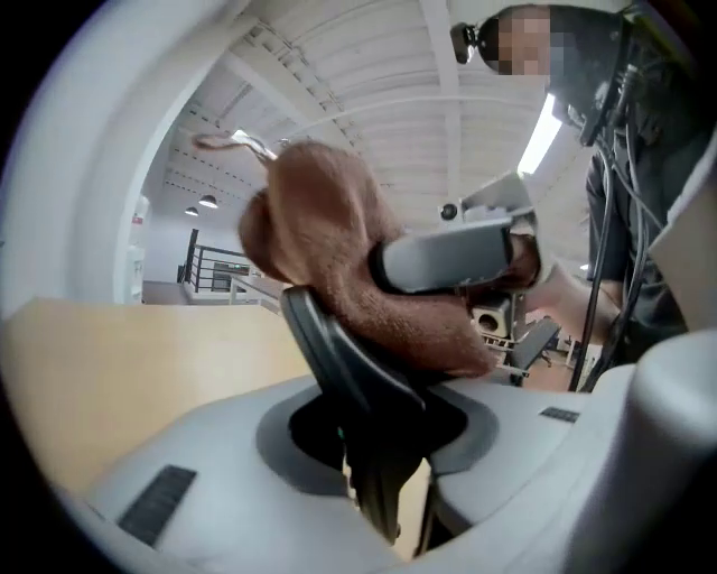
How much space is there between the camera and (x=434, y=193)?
290.5 cm

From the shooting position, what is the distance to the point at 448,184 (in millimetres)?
2393

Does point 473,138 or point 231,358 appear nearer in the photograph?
point 231,358

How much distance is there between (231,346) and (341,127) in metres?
2.712

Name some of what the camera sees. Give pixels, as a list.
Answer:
- brown cloth [325,224]

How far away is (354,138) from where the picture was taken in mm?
2004

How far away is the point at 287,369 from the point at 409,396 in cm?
39.6

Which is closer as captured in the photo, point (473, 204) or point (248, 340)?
point (473, 204)

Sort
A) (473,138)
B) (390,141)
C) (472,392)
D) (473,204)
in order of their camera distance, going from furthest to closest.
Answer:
(390,141) → (473,138) → (473,204) → (472,392)

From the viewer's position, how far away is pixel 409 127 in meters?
1.632

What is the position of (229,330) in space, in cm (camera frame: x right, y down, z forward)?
(-45.5, 15.7, 43.7)

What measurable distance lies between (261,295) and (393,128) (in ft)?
7.882

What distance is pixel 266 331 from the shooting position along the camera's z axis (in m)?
0.522

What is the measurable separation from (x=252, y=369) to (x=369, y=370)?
397 millimetres

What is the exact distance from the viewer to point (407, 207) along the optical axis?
372.2cm

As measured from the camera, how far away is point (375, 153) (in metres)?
2.238

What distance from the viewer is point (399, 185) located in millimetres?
2952

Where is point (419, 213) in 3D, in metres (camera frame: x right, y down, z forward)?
(1.157, -1.631, 3.827)
